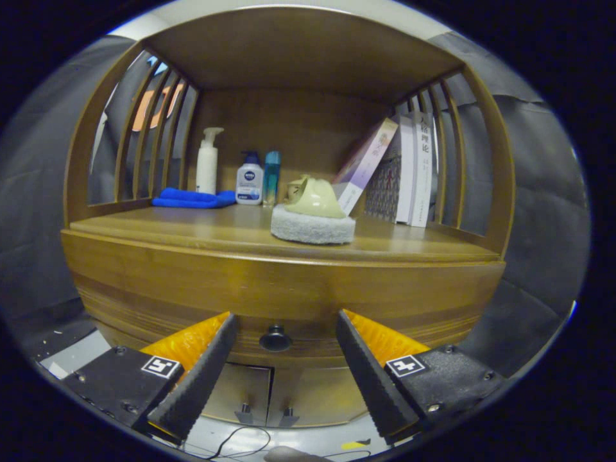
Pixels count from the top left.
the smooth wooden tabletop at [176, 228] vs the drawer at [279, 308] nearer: the drawer
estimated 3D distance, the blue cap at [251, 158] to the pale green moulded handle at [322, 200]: 13.2 inches
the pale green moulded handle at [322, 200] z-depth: 6.7 inches
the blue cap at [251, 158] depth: 17.0 inches
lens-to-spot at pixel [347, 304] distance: 6.0 inches
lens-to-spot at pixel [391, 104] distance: 17.5 inches
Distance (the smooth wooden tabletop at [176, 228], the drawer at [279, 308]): 5.1 inches
